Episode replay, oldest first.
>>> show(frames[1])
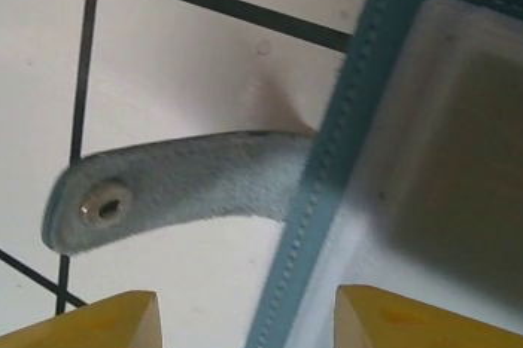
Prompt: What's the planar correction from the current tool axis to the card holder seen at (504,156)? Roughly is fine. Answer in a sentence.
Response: The end effector points straight at the card holder seen at (504,156) after shifting 42 mm right and 21 mm up.

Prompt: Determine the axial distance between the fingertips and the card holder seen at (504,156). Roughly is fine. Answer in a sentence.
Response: The approach depth from the fingertips to the card holder seen at (504,156) is about 14 mm.

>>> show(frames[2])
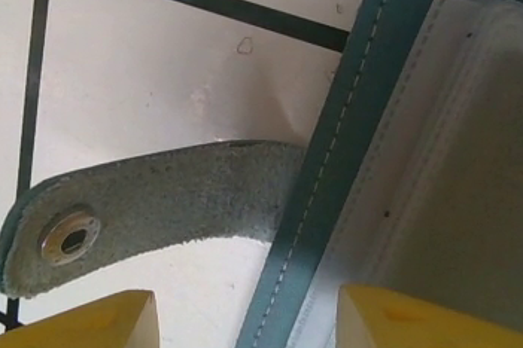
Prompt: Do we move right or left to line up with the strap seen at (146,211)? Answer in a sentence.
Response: Compared with the jaws, the strap seen at (146,211) is off to the left.

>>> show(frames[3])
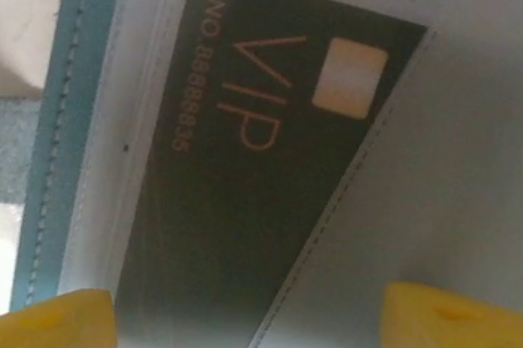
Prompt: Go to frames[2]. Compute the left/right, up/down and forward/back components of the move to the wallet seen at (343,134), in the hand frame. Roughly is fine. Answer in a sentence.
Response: Measured from the fingertips in the gripper frame, the wallet seen at (343,134) lies 17 mm right, 23 mm up and 20 mm forward.

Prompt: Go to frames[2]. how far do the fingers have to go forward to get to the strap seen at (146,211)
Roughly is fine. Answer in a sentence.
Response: The fingertips would come level with the strap seen at (146,211) after a forward move of 12 mm.

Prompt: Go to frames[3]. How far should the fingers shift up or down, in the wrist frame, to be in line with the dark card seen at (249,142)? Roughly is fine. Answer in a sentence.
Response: Seen from the wrist camera, the dark card seen at (249,142) sits off the gripper axis vertically, at 25 mm up.

